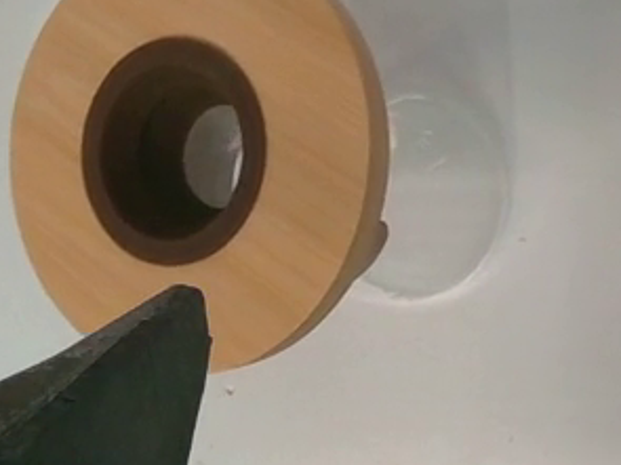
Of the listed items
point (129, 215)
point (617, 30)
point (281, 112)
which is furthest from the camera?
point (617, 30)

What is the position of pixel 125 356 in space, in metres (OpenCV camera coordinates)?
(-0.022, 0.015, 0.116)

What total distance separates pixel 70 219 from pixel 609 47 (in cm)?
20.0

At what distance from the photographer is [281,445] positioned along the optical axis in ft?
1.340

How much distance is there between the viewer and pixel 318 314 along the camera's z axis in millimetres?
234

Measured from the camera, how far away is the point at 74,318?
0.885 feet

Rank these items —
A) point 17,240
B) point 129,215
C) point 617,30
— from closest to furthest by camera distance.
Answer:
1. point 129,215
2. point 617,30
3. point 17,240

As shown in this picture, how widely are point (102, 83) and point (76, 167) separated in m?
0.025

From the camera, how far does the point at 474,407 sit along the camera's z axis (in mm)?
360

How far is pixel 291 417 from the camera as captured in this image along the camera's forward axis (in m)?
0.406

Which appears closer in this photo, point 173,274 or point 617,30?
point 173,274

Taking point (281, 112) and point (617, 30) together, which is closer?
point (281, 112)

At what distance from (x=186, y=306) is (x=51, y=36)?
15.7 centimetres

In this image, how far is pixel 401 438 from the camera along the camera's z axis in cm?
37.7

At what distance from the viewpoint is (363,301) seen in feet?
1.265

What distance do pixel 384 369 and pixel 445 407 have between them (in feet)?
0.101

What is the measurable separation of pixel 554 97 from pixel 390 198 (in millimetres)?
81

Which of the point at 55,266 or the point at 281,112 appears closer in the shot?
the point at 281,112

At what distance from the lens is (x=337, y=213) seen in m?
0.224

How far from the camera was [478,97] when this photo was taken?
1.171 ft

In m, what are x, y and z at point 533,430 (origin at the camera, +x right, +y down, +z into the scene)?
(0.087, 0.077, 0.347)

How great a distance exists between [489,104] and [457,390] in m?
0.116

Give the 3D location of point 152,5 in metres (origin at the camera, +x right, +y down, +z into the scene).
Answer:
(-0.042, -0.062, 0.253)
